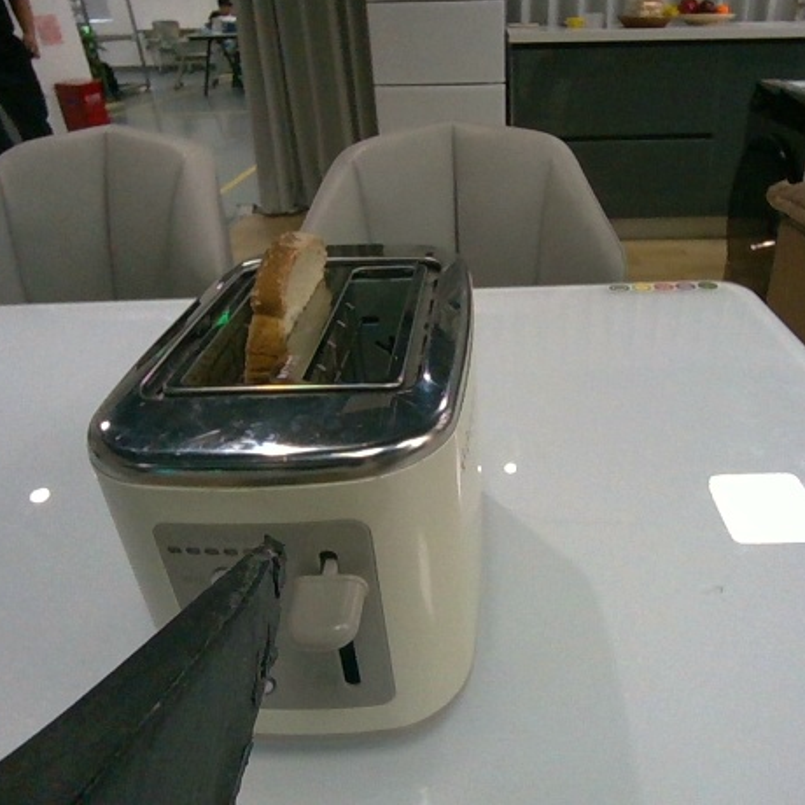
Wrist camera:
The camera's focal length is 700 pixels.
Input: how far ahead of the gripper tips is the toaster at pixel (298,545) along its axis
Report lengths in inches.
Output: 4.8 in
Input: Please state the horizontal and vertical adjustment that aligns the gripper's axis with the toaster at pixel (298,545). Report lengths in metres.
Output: left 0.078 m, down 0.111 m
